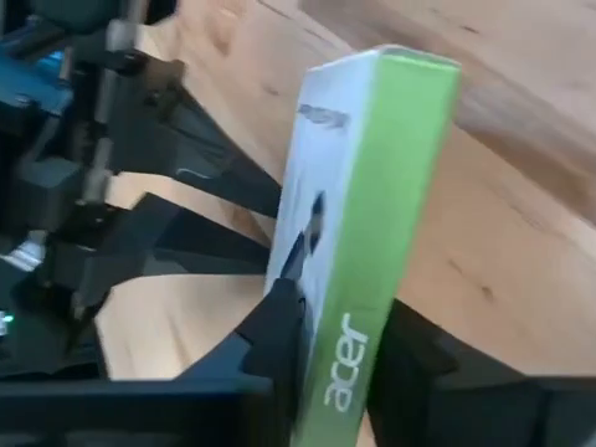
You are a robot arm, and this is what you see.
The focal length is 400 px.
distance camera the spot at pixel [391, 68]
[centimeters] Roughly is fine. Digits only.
6
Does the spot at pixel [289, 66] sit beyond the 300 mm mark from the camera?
Nope.
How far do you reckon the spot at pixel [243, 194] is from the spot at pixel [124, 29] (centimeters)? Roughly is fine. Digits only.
7
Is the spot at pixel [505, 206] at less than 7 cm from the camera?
Nope.
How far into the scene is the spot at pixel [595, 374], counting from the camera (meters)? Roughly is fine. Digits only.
0.10
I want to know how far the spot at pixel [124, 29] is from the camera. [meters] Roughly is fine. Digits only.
0.13
